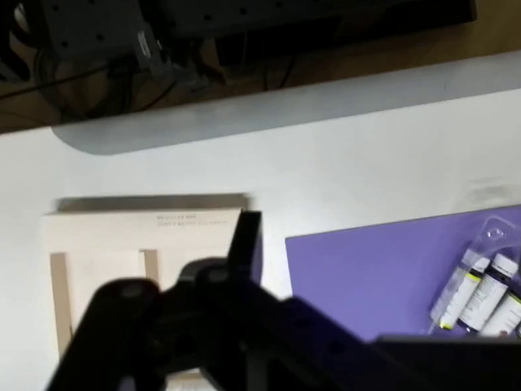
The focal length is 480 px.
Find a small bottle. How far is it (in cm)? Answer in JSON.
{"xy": [493, 285], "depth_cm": 45.3}
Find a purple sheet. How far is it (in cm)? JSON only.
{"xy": [370, 272], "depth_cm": 47.1}
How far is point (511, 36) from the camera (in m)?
1.210
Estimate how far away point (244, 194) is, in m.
0.459
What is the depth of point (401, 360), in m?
0.089
